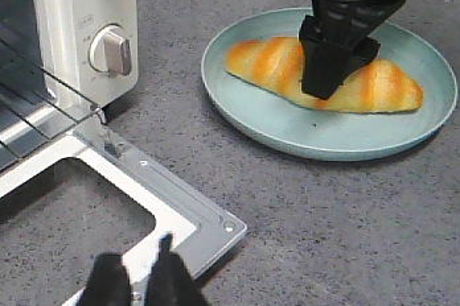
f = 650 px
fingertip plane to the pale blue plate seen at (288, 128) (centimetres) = 37
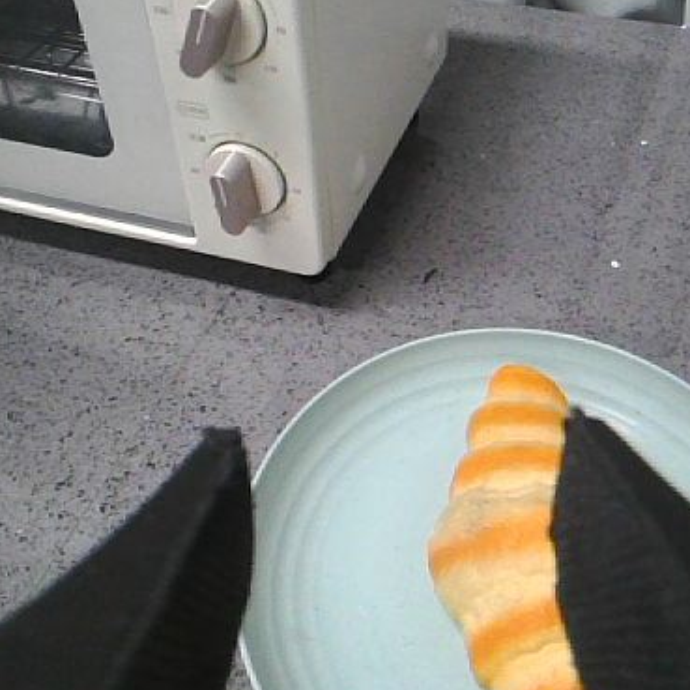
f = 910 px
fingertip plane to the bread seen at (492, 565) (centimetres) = 14
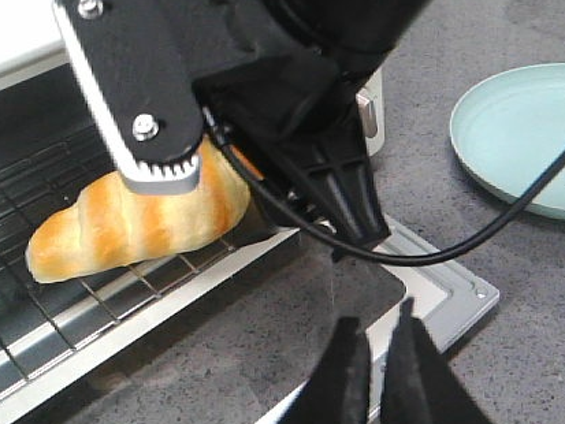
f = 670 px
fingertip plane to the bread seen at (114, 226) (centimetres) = 22
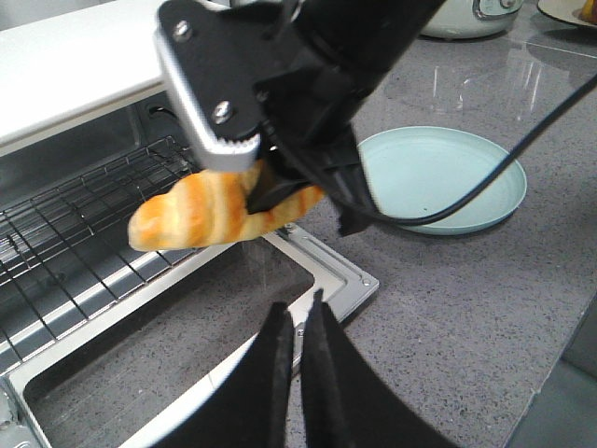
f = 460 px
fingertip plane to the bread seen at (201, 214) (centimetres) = 18
